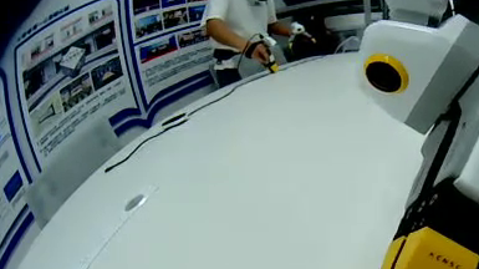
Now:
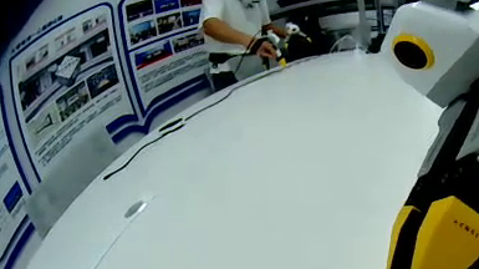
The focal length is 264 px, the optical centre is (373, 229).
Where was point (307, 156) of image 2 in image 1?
[310, 155]
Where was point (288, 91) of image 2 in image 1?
[291, 90]
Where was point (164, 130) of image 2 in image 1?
[167, 124]
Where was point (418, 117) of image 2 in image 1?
hidden
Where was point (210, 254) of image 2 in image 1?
[211, 251]
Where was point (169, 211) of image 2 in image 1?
[170, 206]
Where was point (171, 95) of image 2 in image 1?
[174, 89]
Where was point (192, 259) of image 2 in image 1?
[192, 255]
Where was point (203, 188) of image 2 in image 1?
[205, 185]
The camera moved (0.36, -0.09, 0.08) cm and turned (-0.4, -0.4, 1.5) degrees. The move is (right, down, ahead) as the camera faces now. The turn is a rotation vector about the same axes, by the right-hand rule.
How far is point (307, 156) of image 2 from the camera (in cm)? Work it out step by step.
Match in image 1: (310, 155)
Lens distortion: small
Corrected for the turn = (310, 155) rotated by (0.4, 0.4, -1.5) degrees = (310, 155)
Shift in x = 310 − 307 = 3 px, too small to triangulate
Depth by eye ≈ 31.9 cm
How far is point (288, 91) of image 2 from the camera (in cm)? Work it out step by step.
Match in image 1: (291, 90)
Lens distortion: too large to triangulate
Depth by eye ≈ 62.5 cm
